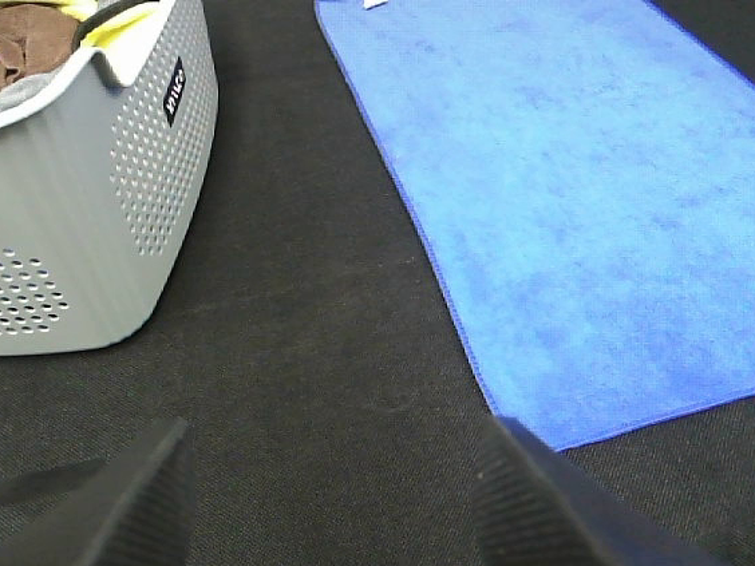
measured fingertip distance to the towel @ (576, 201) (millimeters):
439
